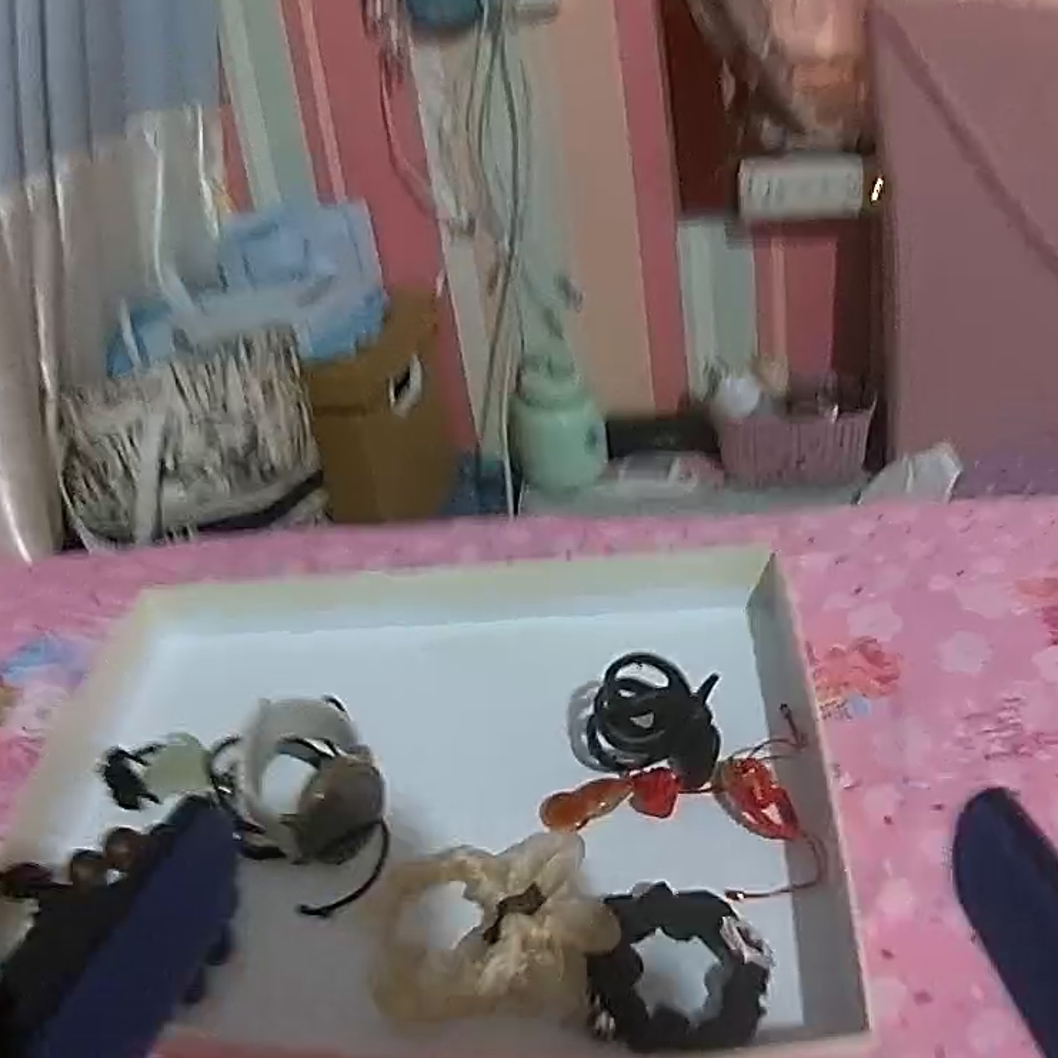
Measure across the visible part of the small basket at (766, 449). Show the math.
Real span: about 17.8 cm
Opposite edges: (720, 455), (866, 445)
Span in the image = sqrt((866 - 720)^2 + (455 - 445)^2) = 146 px
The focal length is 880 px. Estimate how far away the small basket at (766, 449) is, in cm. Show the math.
Depth = focal length * real span / span in the image = 880 * 17.8 / 146 = 107.3 cm
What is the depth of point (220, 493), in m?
0.74
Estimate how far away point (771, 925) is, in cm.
27.7
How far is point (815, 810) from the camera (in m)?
0.29
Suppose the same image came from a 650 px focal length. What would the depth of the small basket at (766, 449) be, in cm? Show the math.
Depth = focal length * real span / span in the image = 650 * 17.8 / 146 = 79.2 cm
